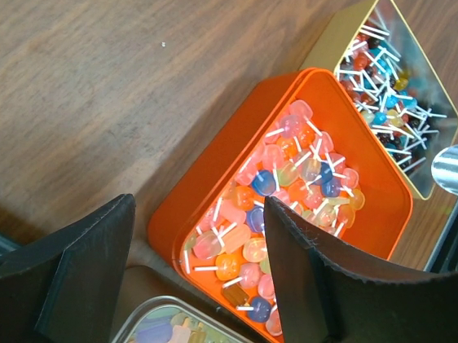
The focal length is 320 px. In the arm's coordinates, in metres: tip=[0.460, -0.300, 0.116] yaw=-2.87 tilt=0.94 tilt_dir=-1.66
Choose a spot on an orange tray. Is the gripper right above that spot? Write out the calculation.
Orange tray: at (382, 220)
Where the gripper would land: (145, 184)
Offset right in the picture ≈ 0.230 m
Offset up in the picture ≈ -0.042 m
Picture right, in the arm's axes = (cos(yaw), sin(yaw)) = (cos(-2.87), sin(-2.87)) = (-0.963, -0.268)
Picture up, in the arm's axes = (-sin(yaw), cos(yaw)) = (0.268, -0.963)
Move = offset right · picture right + offset up · picture up = 0.230 · (-0.963, -0.268) + (-0.042) · (0.268, -0.963) = (-0.233, -0.021) m
Goal = tip + move = (0.460, -0.300) + (-0.233, -0.021) = (0.227, -0.321) m
Length of the move = √((-0.233)² + (-0.021)²) = 0.234 m
Lined up (within 0.02 m)? 0.234 ≥ 0.02, so no
